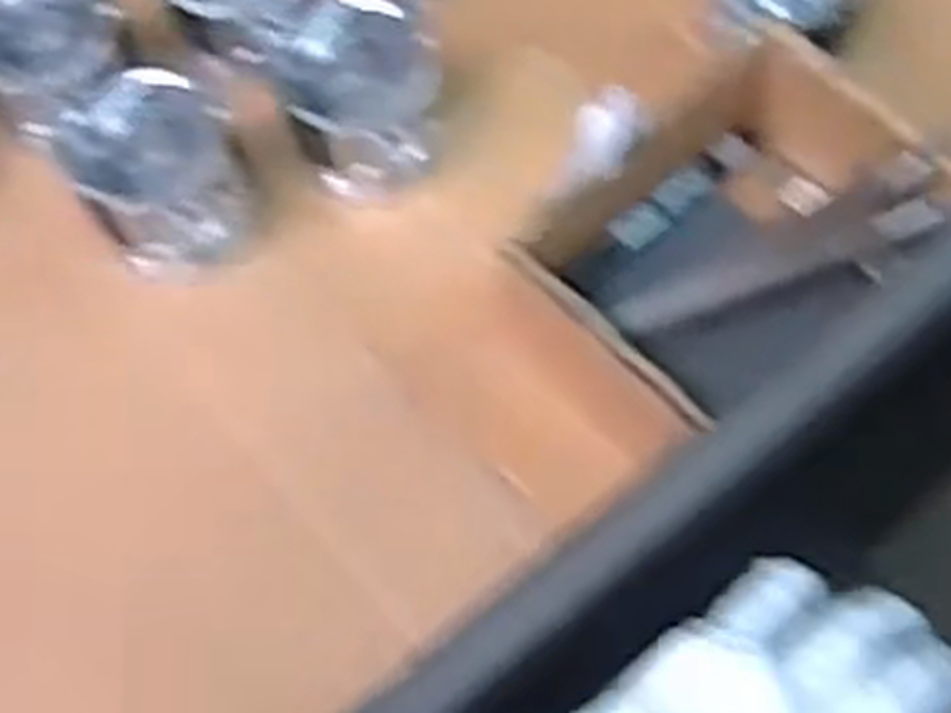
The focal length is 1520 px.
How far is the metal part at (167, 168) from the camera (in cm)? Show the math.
Edges: (98, 87), (229, 258)
Actual size ~ 11.3 cm
Apparent size = sqrt((229 - 98)**2 + (258 - 87)**2) = 215 px
Distance = focal length * actual size / apparent size = 1520 * 11.3 / 215 = 79.9 cm
